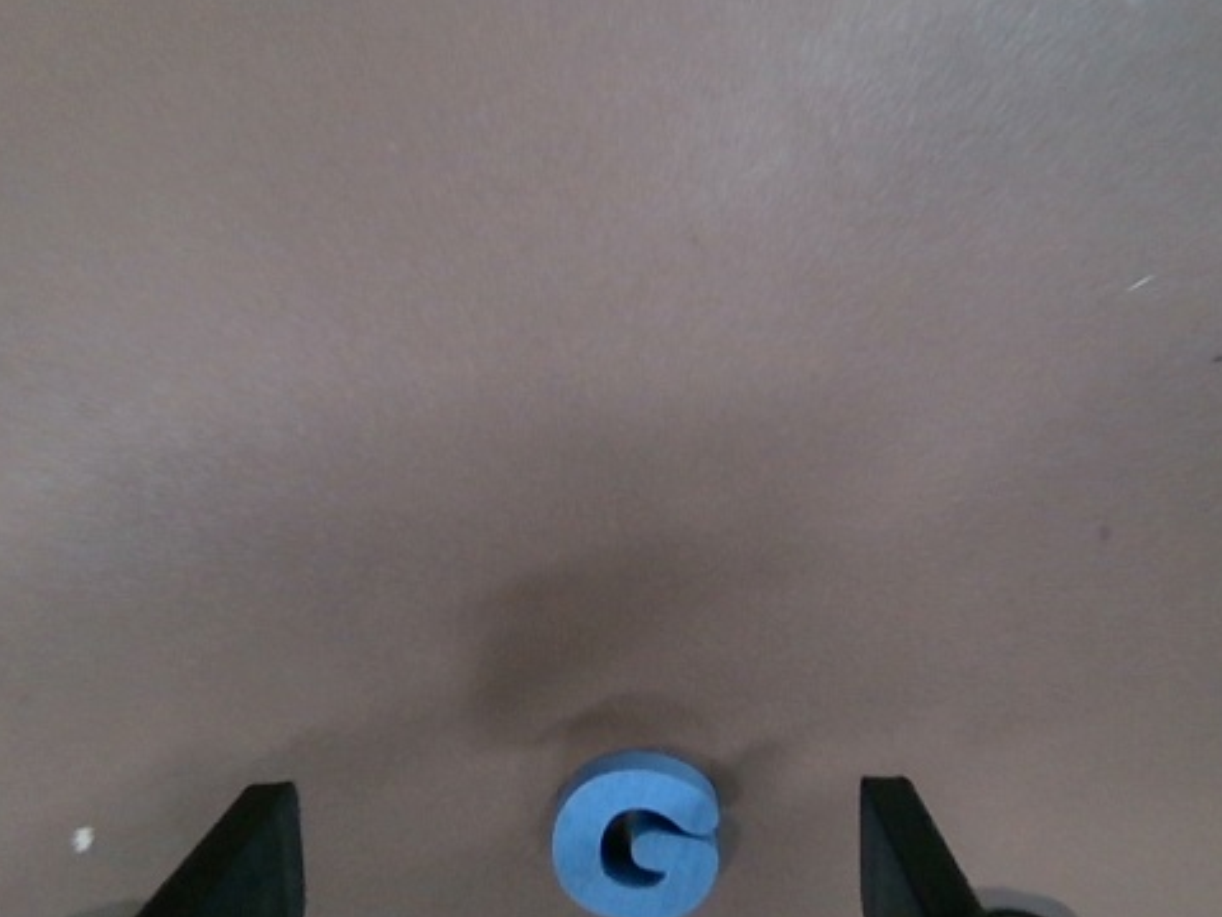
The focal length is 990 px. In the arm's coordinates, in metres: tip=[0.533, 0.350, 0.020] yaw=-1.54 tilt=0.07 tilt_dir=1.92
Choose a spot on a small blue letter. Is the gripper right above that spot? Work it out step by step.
Small blue letter: at (632, 839)
Going straight down, the gripper lands at: (594, 739)
Error right in the image: about 0.007 m
Error up in the image: about -0.018 m
Image right, in the arm's axes = (cos(yaw), sin(yaw)) = (cos(-1.54), sin(-1.54)) = (0.031, -1.000)
Image up, in the arm's axes = (-sin(yaw), cos(yaw)) = (1.000, 0.031)
Move = error right * image right + error up * image up = 0.007 * (0.031, -1.000) + (-0.018) * (1.000, 0.031) = (-0.018, -0.008) m
Target = tip + move = (0.533, 0.350) + (-0.018, -0.008) = (0.515, 0.342) m
Distance to move = sqrt((-0.018)^2 + (-0.008)^2) = 0.01970 m
Lined up (within 0.02 m)? 0.01970 < 0.02, so yes
